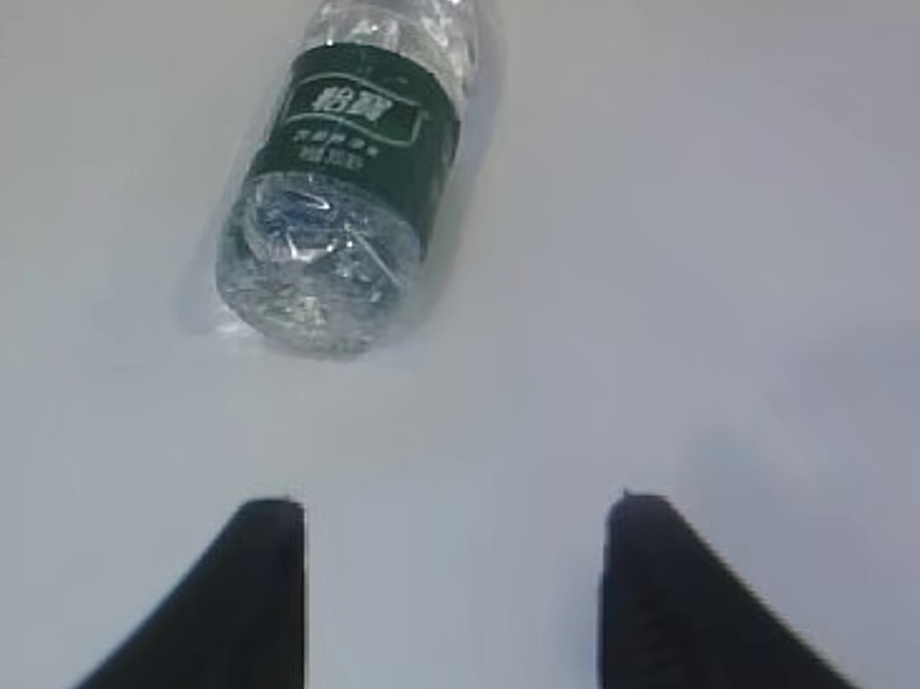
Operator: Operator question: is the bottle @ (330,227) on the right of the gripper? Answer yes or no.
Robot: no
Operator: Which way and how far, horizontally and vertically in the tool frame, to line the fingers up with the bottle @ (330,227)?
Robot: 33 mm to the left, 48 mm down
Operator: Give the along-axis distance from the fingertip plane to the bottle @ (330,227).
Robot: about 240 mm
